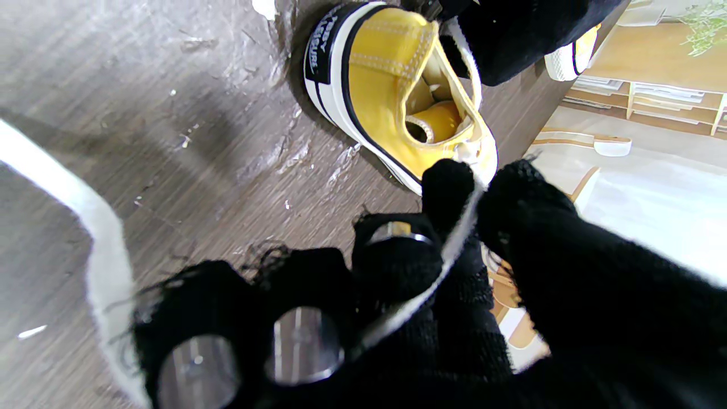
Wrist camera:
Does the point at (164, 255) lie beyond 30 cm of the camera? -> no
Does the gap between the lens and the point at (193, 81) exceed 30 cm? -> no
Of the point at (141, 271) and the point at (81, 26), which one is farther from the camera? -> the point at (141, 271)
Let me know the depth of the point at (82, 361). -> ~13.8 cm
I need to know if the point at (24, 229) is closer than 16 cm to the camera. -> yes
